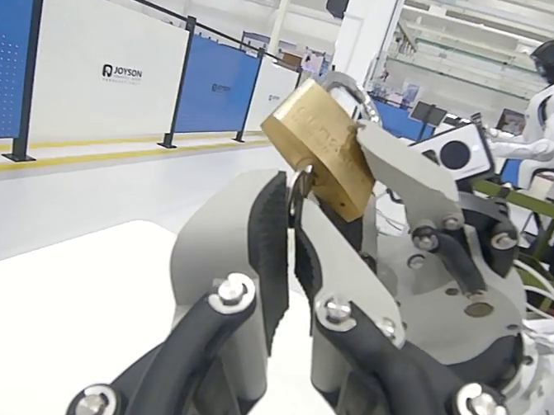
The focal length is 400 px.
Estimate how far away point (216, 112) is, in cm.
416.2
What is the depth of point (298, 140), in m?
0.15
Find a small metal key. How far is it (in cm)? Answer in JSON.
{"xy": [300, 185], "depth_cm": 16.1}
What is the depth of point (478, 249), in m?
0.18
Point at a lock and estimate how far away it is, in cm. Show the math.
Position in the image: (320, 148)
Edges: (284, 101), (369, 196)
Size in pixels = sqrt((369 - 284)**2 + (196 - 101)**2) = 127 px
True size ~ 5.4 cm
Distance = focal length * true size / size in pixels = 400 * 5.4 / 127 = 17.0 cm
